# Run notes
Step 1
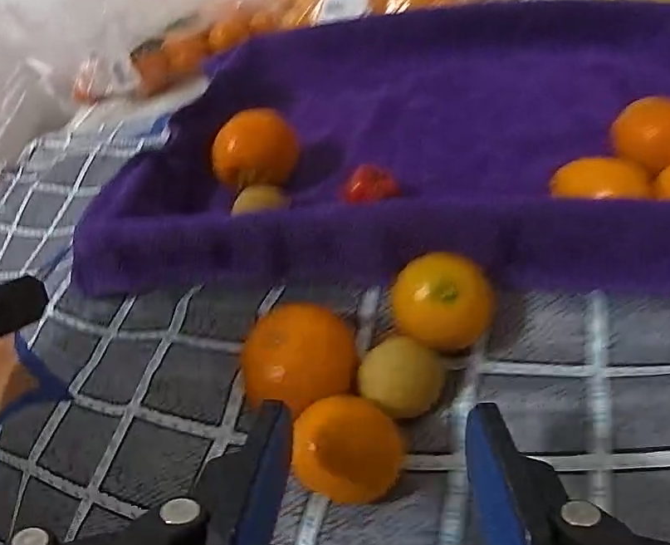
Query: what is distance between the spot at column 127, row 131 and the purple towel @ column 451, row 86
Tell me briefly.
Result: That's roughly 24.9 cm.
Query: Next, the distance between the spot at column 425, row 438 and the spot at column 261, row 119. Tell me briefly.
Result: Straight line: 16.8 cm.
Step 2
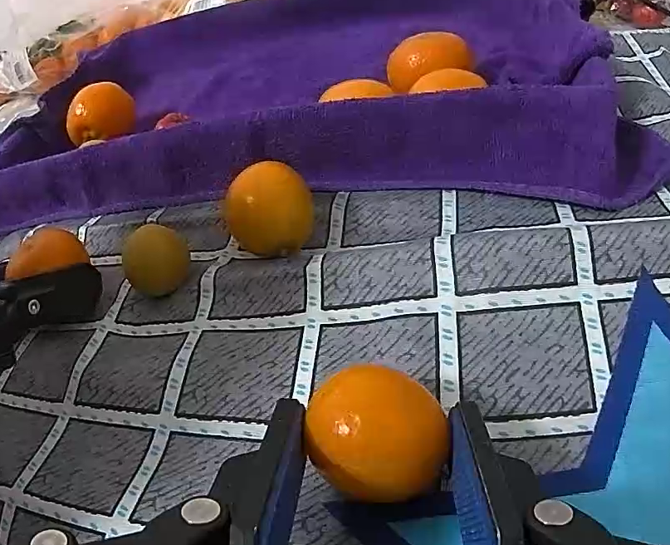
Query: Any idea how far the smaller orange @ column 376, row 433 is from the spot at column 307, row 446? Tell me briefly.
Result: They're about 1.7 cm apart.
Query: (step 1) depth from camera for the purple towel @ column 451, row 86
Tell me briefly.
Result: It's 28.7 cm away.
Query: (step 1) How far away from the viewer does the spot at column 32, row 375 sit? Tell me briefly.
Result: Approximately 21.2 cm.
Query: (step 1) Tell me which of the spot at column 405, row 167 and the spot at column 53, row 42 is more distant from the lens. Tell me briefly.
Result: The spot at column 53, row 42 sits farther back.
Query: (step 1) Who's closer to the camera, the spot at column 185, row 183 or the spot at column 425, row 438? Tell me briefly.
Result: That would be the spot at column 425, row 438.
